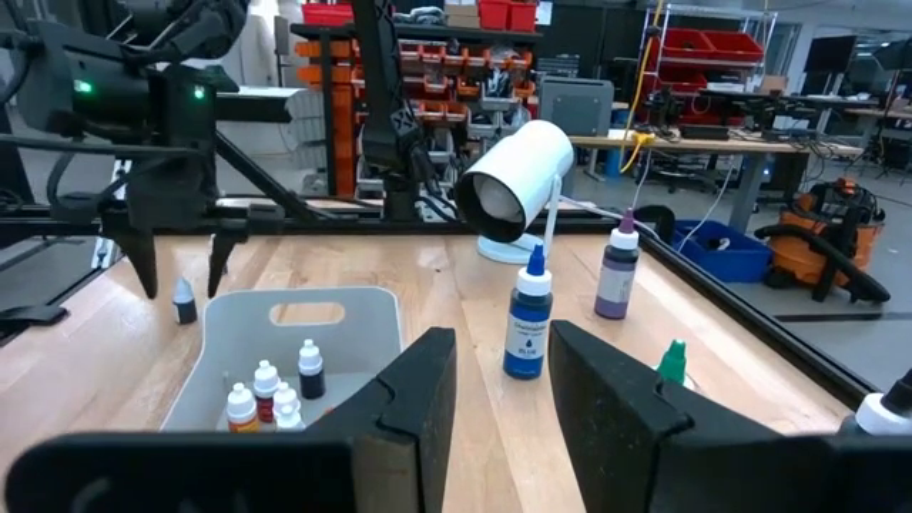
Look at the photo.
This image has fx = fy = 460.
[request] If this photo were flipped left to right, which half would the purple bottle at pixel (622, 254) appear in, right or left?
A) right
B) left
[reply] B
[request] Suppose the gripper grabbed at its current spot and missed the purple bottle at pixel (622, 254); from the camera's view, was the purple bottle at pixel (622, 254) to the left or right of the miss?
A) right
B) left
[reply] A
